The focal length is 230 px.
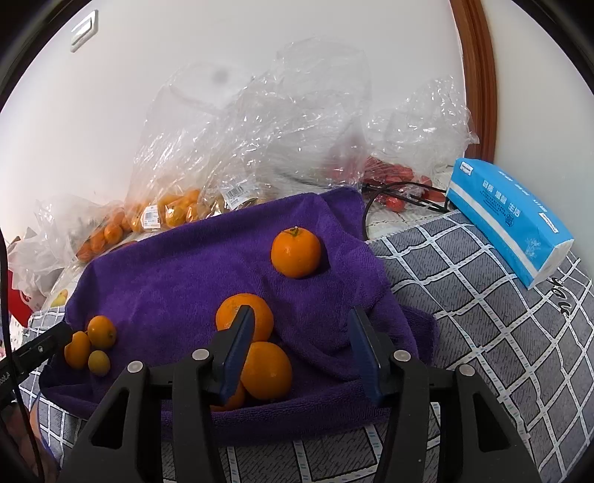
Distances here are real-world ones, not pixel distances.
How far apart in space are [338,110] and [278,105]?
0.060 metres

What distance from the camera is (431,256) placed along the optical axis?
0.189 metres

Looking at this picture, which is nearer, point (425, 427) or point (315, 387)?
point (425, 427)

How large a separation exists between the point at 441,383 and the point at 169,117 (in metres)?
0.392

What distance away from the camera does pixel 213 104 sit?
266 millimetres

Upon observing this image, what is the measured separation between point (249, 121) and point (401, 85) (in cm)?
29.5

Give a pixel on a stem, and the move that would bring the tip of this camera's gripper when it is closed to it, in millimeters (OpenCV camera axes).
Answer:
[296, 232], offset (-6, -54, 57)

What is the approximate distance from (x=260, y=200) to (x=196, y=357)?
237mm

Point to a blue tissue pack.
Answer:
(509, 219)

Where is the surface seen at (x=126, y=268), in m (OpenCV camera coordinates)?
(-0.223, 0.019, 0.229)

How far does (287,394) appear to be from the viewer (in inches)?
4.61

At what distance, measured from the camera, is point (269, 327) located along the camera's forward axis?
0.473 ft

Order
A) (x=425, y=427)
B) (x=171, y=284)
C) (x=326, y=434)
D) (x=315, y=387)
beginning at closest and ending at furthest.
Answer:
1. (x=425, y=427)
2. (x=326, y=434)
3. (x=315, y=387)
4. (x=171, y=284)

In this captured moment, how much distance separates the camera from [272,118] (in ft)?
0.737

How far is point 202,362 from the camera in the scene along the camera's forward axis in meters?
0.069

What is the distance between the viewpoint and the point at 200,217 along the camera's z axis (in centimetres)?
29.6

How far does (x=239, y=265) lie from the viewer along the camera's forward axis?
8.49 inches

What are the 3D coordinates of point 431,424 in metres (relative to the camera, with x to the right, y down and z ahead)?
(0.076, 0.100, 0.088)

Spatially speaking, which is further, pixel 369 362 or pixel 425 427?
pixel 369 362
